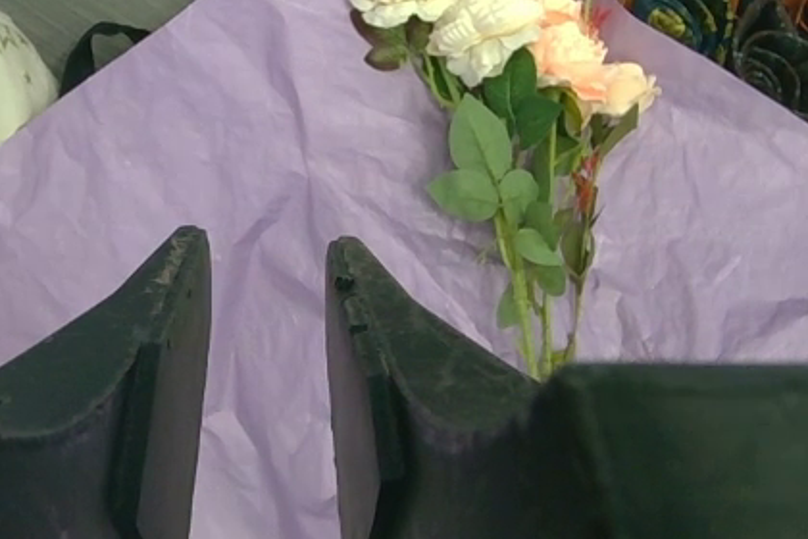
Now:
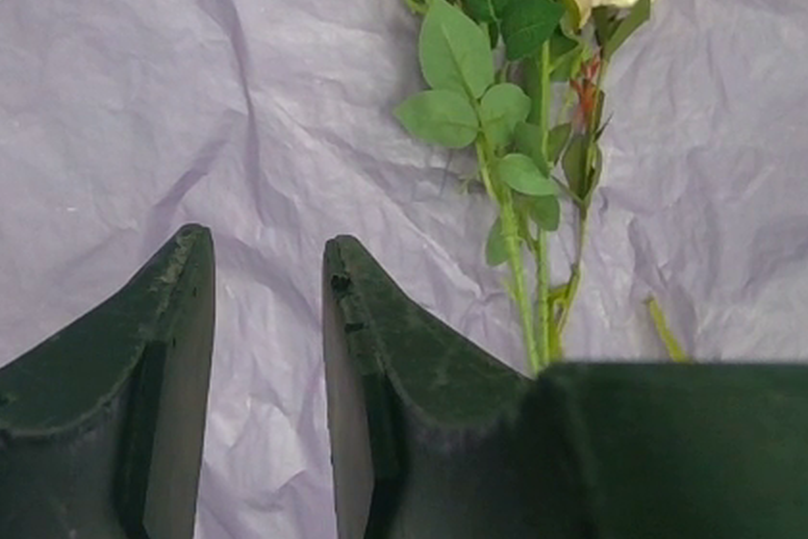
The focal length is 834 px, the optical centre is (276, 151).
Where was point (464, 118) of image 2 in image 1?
[486, 195]
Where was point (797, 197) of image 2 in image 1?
[759, 284]
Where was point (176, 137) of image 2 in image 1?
[251, 189]
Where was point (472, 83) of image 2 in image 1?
[493, 167]
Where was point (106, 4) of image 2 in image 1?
[197, 74]
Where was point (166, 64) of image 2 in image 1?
[243, 128]
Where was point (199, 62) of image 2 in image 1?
[269, 130]
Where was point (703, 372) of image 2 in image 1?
on the gripper
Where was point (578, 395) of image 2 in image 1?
on the gripper
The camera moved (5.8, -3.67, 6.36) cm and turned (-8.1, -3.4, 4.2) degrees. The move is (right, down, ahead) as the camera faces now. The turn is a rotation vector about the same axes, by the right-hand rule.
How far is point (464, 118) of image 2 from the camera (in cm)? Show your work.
In image 1: (486, 195)
Lens distortion: small
With the camera's turn undone = (486, 195) rotated by (8.1, 3.4, -4.2) degrees = (539, 59)
Shift in x = 539 − 464 = 75 px
Pixels from centre = 539 − 276 = 263 px
Depth = (focal length × move right − pixels from centre × move ahead) / shift = (834 × 5.8 − 263 × 6.36) / 75 = (4837.2 − 1672.68) / 75 = 3164.52 / 75 = 42.2 cm
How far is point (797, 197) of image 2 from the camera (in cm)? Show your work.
In image 1: (759, 284)
Lens distortion: small
With the camera's turn undone = (759, 284) rotated by (8.1, 3.4, -4.2) degrees = (827, 129)
Shift in y = 129 − 197 = -68 px
Pixels from centre = 129 − 151 = -22 px
Depth = (focal length × move down − pixels from centre × move ahead) / shift = (834 × (-3.67) − (-22) × 6.36) / (-68) = (-3060.78 − (-139.92)) / (-68) = -2920.86 / (-68) = 43.0 cm
